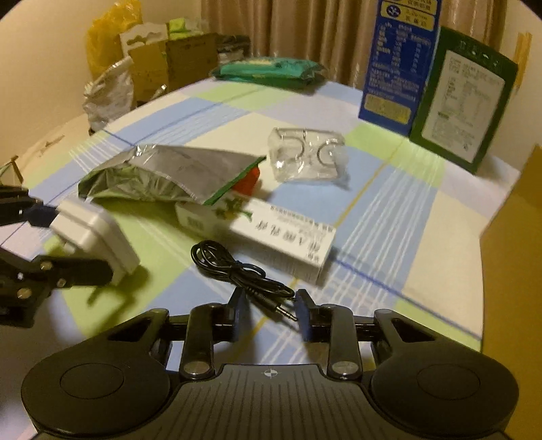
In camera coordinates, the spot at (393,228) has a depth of 206mm.
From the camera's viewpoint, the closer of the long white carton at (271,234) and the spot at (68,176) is the long white carton at (271,234).
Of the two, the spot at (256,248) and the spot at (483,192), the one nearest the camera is the spot at (256,248).
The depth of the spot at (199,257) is 175mm.
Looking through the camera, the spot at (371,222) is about 209mm away.
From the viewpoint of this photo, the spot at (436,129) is 277mm away.
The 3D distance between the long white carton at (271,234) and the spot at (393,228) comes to 114mm.
